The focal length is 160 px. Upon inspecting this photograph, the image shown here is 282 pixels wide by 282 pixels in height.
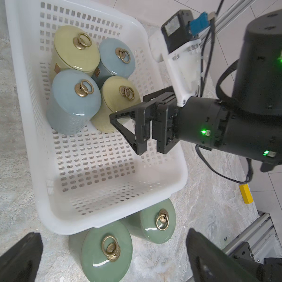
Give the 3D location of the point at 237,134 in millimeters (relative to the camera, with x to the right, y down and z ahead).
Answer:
(100, -6, 187)

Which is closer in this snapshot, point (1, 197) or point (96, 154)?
point (1, 197)

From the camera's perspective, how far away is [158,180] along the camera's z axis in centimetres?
31.7

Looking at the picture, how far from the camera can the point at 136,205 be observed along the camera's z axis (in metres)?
0.232

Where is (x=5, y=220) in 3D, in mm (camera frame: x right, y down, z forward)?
(-205, 114, 207)

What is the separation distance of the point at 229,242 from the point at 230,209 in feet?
0.298

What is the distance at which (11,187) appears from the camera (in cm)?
22.2

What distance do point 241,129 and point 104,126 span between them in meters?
0.225

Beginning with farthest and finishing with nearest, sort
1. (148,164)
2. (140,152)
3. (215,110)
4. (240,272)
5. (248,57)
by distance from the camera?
(148,164)
(140,152)
(215,110)
(248,57)
(240,272)

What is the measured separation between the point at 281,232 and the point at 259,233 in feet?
0.421

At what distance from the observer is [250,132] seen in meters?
0.181

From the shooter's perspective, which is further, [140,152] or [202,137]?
[140,152]

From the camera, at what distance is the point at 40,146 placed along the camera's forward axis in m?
0.190

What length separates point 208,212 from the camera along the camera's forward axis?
488 millimetres

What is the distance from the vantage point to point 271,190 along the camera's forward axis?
0.653 m

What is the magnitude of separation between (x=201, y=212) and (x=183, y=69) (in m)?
0.391

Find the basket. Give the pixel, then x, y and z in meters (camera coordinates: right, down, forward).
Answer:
(105,221), at (-0.047, 0.098, 0.198)

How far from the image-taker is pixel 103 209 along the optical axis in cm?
20.9
